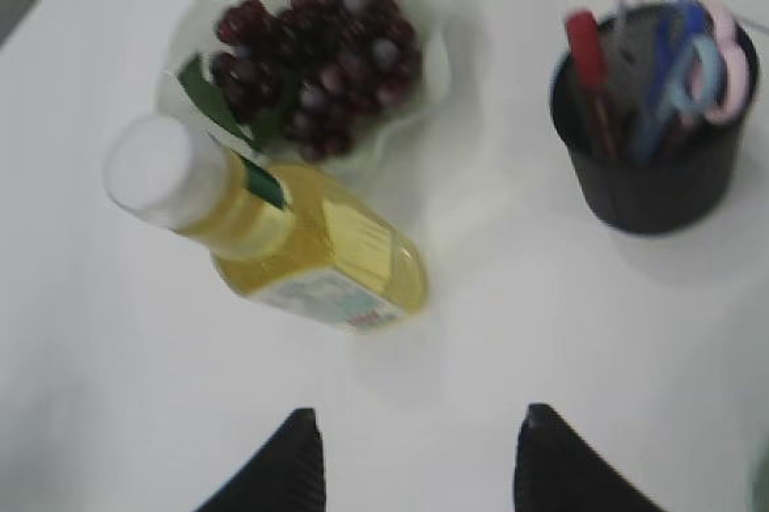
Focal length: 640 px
1. Should the end effector go left or right so it's aligned with the pen seen at column 581, row 25? Tell me briefly.
right
2. Going 9 cm along the direction the fingers point: short of the pen seen at column 581, row 25 still?
yep
3. The bottle seen at column 295, row 245 sits on which side of the fingers, left or right? Tell me briefly.
The bottle seen at column 295, row 245? left.
4. Tell me whether the jaws would still fall short of the bottle seen at column 295, row 245 once pushed 8 cm along their axis.
yep
5. how about the pen seen at column 581, row 25, up or down from the gripper's centerline in the gripper cam? Answer in a sentence.
It's up.
